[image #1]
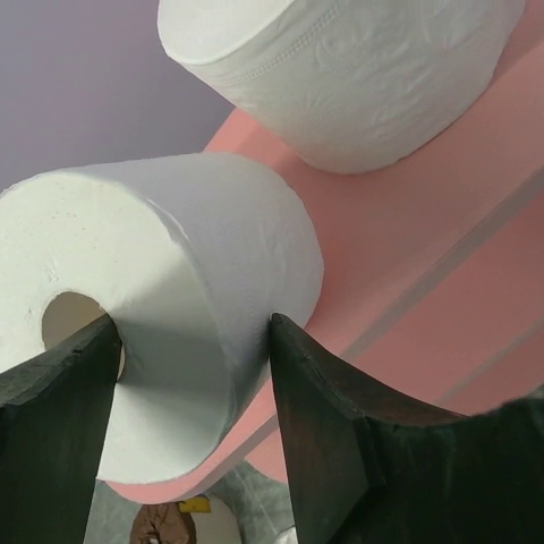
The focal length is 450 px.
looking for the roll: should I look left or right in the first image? left
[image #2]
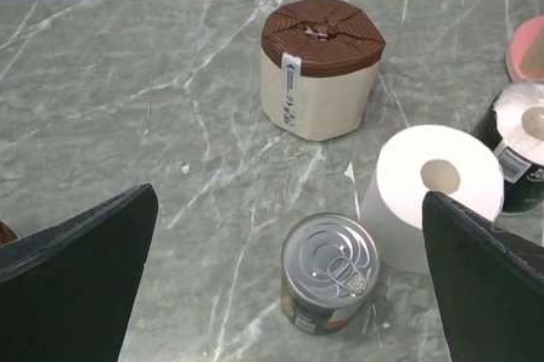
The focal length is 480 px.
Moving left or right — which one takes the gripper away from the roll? left
